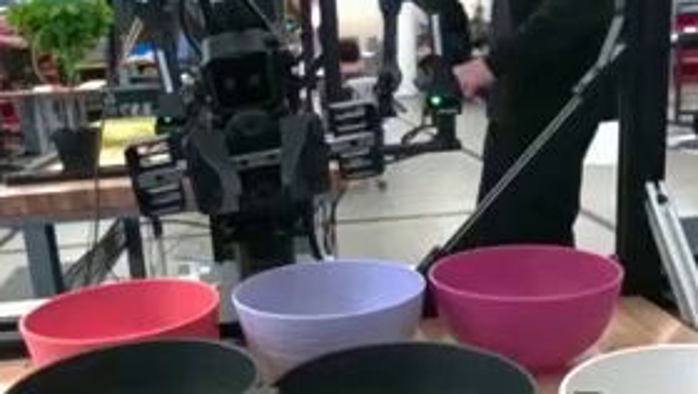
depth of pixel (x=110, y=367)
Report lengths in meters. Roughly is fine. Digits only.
0.53
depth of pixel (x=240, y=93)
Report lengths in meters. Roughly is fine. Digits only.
0.65
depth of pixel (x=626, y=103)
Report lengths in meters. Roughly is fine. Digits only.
0.77
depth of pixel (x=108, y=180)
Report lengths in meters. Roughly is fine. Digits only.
1.87
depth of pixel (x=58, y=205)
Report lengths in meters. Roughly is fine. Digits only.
1.79
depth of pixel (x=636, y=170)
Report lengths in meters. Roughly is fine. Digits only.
0.78
